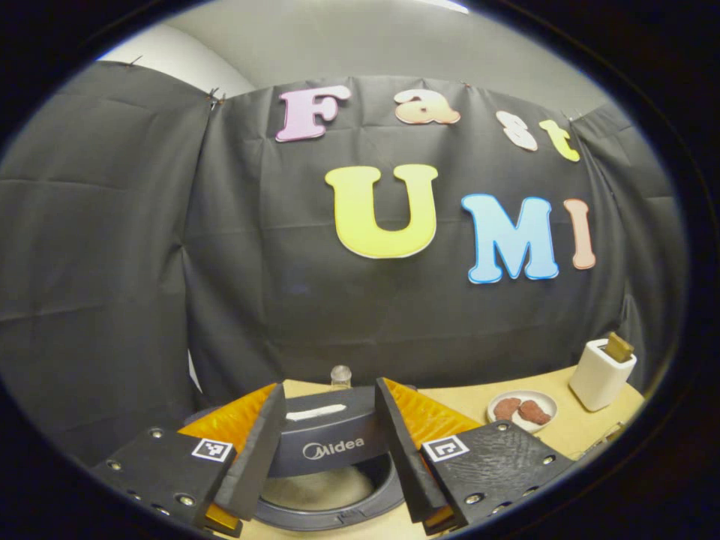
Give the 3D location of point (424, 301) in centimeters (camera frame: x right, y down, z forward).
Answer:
(19.9, 10.8, 70.3)

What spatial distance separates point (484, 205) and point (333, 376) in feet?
2.347

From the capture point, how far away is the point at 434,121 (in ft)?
2.334

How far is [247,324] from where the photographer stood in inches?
28.78

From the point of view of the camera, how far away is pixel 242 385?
0.743 metres

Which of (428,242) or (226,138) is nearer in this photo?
(428,242)

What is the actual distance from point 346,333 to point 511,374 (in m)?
0.648

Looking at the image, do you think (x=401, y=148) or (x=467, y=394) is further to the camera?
(x=401, y=148)

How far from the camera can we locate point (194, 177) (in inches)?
28.90

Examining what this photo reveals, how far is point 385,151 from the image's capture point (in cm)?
72.1

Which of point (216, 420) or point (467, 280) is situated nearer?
point (216, 420)

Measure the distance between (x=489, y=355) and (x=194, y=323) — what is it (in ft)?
3.435

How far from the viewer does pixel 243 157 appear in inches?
29.57

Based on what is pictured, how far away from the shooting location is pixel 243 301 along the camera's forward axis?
0.720m

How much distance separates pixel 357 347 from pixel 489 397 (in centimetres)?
45.1

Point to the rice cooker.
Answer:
(329,515)

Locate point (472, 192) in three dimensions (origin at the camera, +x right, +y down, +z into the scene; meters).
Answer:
(0.379, -0.289, 0.697)

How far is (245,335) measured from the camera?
0.736 m
